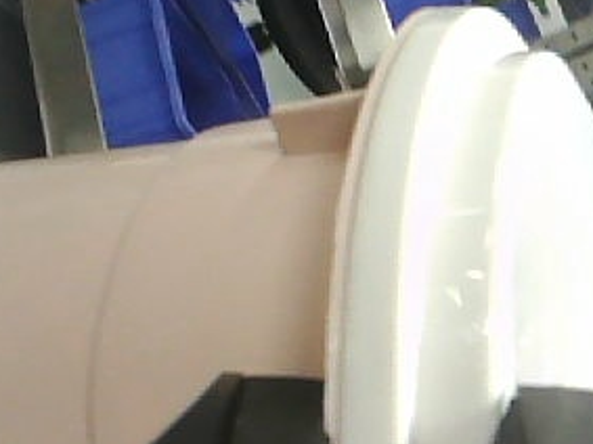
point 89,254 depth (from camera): 0.161 meters.
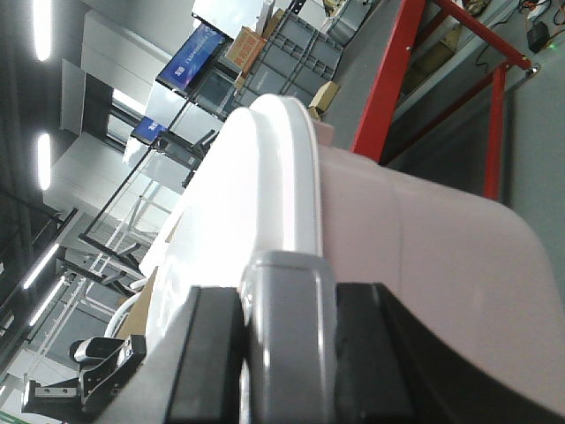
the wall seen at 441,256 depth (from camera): 0.186 meters.
